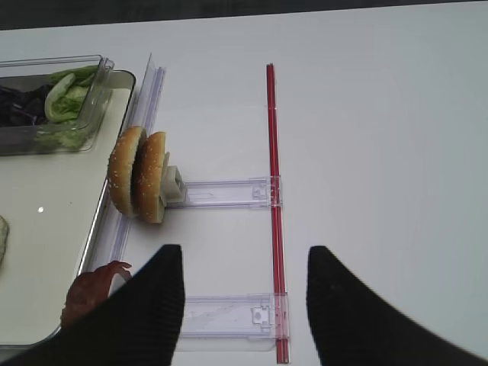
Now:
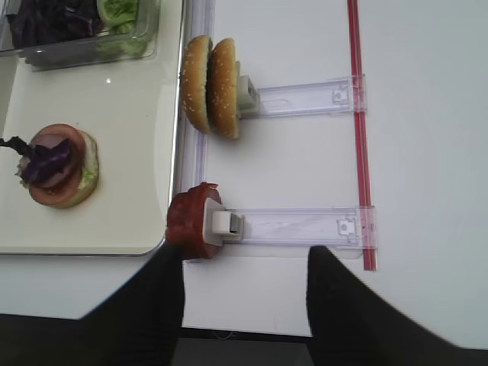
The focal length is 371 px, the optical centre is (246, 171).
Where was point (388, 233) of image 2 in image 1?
[301, 322]
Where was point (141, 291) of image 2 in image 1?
on the gripper
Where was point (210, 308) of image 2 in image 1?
out of view
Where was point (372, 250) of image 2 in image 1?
[285, 340]
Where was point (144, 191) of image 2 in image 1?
[50, 276]
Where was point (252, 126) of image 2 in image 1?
[176, 216]
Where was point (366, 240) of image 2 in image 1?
[279, 329]
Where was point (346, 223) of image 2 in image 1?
[260, 311]
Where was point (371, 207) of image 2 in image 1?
[285, 293]
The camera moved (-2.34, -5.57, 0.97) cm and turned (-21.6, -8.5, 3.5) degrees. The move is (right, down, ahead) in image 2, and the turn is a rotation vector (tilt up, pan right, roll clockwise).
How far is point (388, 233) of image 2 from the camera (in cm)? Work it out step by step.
Match in image 1: (301, 322)
Lens distortion: small
Corrected for the turn = (301, 322) rotated by (21.6, 8.5, -3.5) degrees = (358, 172)
Disparity in y = 172 - 233 = -61 px
Pixels from centre = 172 - 171 = 1 px
Depth = (focal length * move down - pixels from centre * move ahead) / disparity = (371 * (-5.57) - 1 * 0.97) / (-61) = (-2066.47 - 0.97) / (-61) = -2067.44 / (-61) = 33.9 cm
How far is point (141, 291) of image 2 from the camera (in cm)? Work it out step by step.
Match in image 1: it moves with the camera, so can't triangulate
Depth by eye ≈ 8.8 cm
